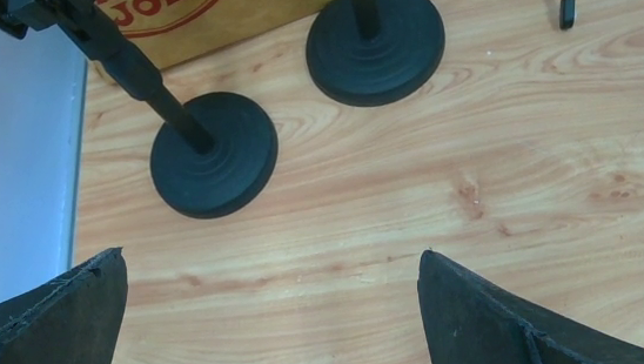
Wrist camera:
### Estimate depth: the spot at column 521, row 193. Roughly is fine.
Approx. 35 centimetres

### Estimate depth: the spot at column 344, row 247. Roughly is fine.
Approx. 36 centimetres

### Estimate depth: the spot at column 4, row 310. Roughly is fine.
Approx. 9 centimetres

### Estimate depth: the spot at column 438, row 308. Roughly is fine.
Approx. 13 centimetres

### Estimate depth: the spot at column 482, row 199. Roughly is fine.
Approx. 36 centimetres

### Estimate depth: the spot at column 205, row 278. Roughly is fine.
Approx. 38 centimetres

